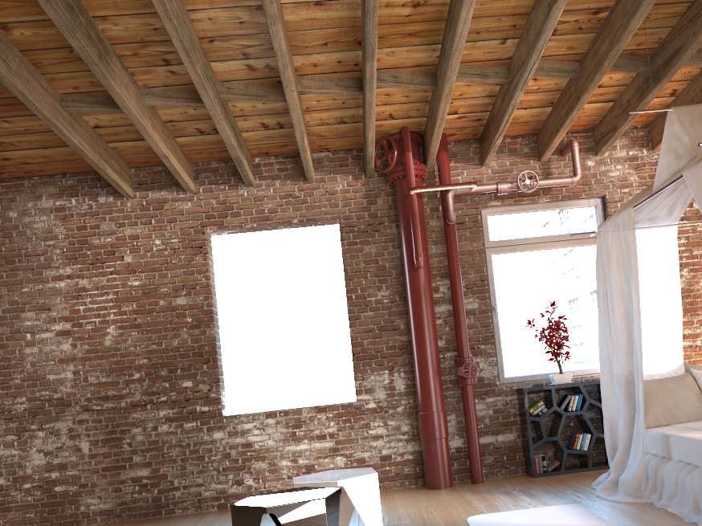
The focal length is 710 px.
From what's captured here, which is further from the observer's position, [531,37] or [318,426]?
[318,426]

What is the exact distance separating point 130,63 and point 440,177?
9.70ft

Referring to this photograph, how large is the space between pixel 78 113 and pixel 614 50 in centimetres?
414

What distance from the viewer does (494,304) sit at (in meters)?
7.02

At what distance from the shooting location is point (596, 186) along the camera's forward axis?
713 cm

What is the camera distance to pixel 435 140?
6.43 m

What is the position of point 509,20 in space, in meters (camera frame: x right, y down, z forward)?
(1.11, -1.69, 5.12)

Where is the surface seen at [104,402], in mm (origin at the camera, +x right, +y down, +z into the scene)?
(-2346, 1339, 6863)

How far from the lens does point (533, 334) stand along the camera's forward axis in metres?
6.98

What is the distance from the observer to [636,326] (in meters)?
4.91

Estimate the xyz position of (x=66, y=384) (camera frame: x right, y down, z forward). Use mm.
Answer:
(-2699, 1163, 6896)

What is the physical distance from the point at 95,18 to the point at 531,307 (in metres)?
4.53

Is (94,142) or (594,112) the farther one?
(594,112)

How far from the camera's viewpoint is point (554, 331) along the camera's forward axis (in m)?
6.59

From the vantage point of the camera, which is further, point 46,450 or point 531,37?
point 46,450

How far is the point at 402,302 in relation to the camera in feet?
22.9

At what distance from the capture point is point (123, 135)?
647cm

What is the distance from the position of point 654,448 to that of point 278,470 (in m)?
3.49

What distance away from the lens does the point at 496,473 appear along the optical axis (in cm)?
667

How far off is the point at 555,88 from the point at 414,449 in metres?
3.55

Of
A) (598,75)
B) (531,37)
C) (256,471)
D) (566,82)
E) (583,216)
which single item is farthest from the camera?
(583,216)

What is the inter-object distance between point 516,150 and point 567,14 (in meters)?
2.20

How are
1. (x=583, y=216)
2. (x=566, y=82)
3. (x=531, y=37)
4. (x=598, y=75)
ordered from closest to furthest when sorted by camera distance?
(x=531, y=37) < (x=598, y=75) < (x=566, y=82) < (x=583, y=216)
